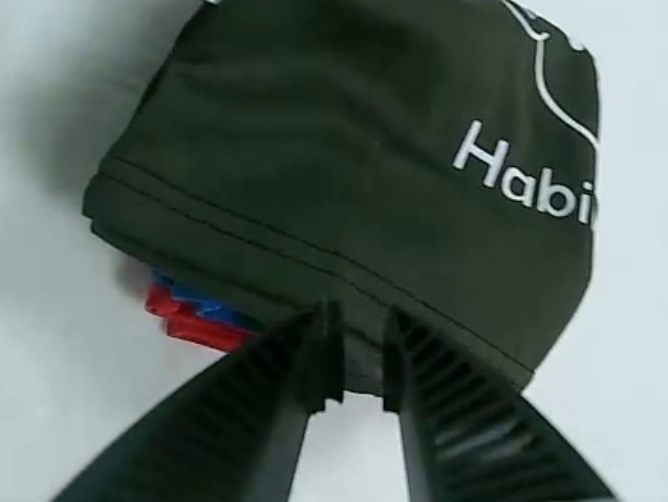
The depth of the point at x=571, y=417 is 315 mm.
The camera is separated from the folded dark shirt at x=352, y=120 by 213 mm.
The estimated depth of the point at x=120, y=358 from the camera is 243 mm.
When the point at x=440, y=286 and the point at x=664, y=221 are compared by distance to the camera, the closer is the point at x=440, y=286.
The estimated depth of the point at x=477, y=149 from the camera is 230 mm.
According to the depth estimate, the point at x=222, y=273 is 197 mm from the camera.
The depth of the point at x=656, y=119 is 351 mm.
